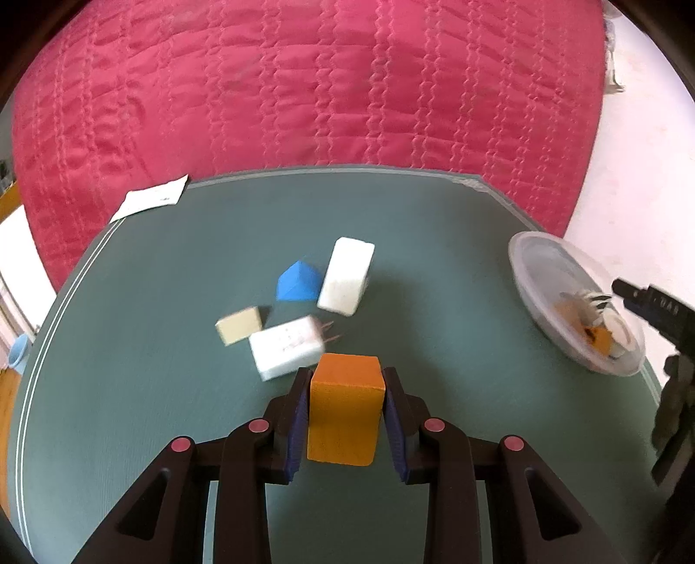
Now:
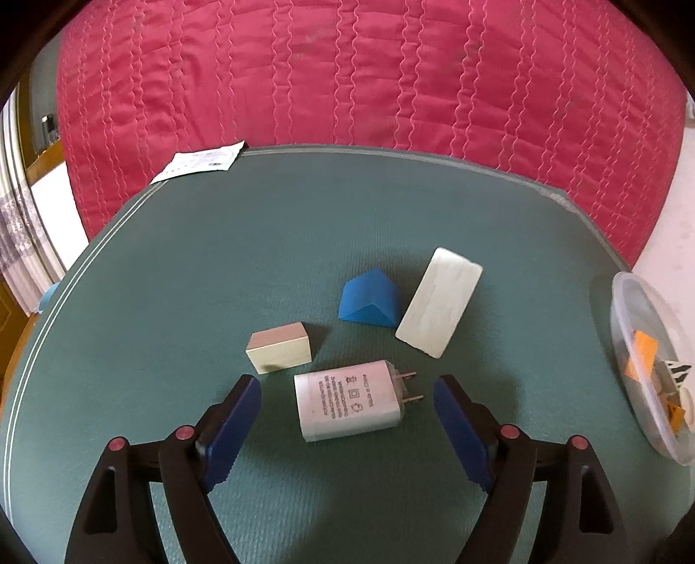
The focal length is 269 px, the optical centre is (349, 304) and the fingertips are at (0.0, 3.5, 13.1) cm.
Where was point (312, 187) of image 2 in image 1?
[248, 209]
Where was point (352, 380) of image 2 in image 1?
[286, 330]
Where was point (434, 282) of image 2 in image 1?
[339, 262]
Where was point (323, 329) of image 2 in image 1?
[267, 308]
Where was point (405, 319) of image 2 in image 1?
[322, 292]
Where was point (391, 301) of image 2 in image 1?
[313, 282]
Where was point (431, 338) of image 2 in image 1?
[343, 303]
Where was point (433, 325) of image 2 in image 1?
[343, 294]
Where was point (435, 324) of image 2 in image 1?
[345, 293]
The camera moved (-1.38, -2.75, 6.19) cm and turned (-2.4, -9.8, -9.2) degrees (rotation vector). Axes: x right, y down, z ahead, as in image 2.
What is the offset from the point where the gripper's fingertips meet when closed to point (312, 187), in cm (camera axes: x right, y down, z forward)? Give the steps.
Same point in image 1: (248, 209)
Lens distortion: small
Corrected for the turn = (248, 209) rotated by (2.4, 9.8, 9.2) degrees = (313, 190)
Parallax in y = 190 - 187 = 3 px, too small to triangulate
Depth ≈ 27.7 cm
Right of the camera ≈ -4.2 cm
Down from the camera ≈ -13.1 cm
Offset = (right, down, depth) - fingertips = (-4.2, -13.1, 27.7) - (0.0, 3.5, 13.1) = (-4.2, -16.6, 14.6) cm
Between the fingers? no
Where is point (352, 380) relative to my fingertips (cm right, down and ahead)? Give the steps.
Same point in image 1: (286, 330)
Lens distortion: small
Corrected for the turn = (286, 330) rotated by (2.4, 9.8, 9.2) degrees = (331, 312)
Parallax in y = 312 - 380 = -68 px
Pixels from centre = 312 - 304 = 8 px
Depth = (focal length * move down - pixels from centre * move ahead) / parallax = (269 * (-2.75) - 8 * 6.19) / (-68) = (-739.75 - 49.52) / (-68) = -789.27 / (-68) = 11.6 cm
Right of the camera = (x - centre x) * depth / focal length = (352 - 349) * 11.6 / 269 = 0.1 cm
Down from the camera = (y - centre y) * depth / focal length = (380 - 304) * 11.6 / 269 = 3.3 cm
Offset = (right, down, depth) - fingertips = (0.1, 3.3, 11.6) - (0.0, 3.5, 13.1) = (0.1, -0.2, -1.5) cm
Between the fingers? yes
